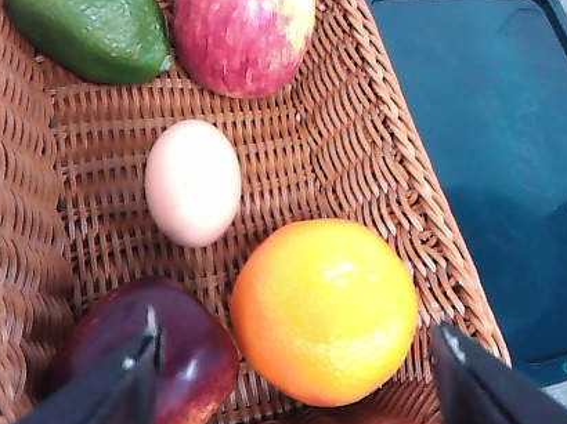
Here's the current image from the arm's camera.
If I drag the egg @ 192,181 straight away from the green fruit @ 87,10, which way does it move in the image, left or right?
right

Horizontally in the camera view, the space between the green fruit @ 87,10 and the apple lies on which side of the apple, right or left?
left

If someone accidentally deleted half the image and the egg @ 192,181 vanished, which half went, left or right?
left

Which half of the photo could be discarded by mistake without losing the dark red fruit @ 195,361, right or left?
right

